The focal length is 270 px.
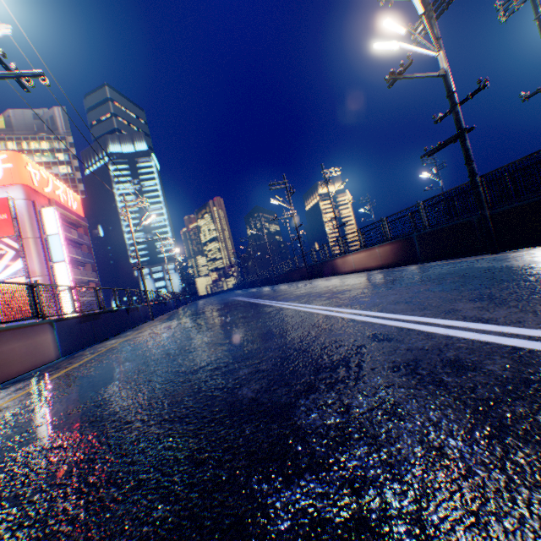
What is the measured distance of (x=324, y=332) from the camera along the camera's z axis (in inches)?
151

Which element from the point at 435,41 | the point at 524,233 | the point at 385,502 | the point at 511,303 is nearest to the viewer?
the point at 385,502

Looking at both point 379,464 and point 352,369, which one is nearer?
point 379,464

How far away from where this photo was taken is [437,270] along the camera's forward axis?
782 centimetres

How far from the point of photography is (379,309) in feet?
14.6

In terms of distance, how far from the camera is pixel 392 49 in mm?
9211

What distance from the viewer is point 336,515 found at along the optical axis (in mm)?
1009

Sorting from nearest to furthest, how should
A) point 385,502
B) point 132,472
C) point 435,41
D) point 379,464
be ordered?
point 385,502, point 379,464, point 132,472, point 435,41

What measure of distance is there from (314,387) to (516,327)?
184 centimetres

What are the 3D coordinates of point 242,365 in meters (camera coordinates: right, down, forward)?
(-0.34, 1.13, 3.21)

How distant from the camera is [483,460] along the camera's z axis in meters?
1.09

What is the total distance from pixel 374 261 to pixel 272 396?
47.5 ft

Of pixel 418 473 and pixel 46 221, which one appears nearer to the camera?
pixel 418 473

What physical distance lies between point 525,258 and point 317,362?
6.44 m

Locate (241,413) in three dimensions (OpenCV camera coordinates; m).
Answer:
(-0.22, 1.06, 2.00)

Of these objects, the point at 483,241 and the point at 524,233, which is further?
the point at 483,241

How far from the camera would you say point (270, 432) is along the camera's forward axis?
5.46 ft

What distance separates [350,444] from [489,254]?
32.8ft

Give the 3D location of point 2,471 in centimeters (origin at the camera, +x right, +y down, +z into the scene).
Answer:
(-200, 150, 202)

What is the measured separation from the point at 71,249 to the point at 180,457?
46.1 metres

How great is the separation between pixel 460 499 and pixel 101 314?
14513 mm

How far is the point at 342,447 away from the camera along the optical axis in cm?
137

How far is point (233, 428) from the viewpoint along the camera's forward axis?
181 cm
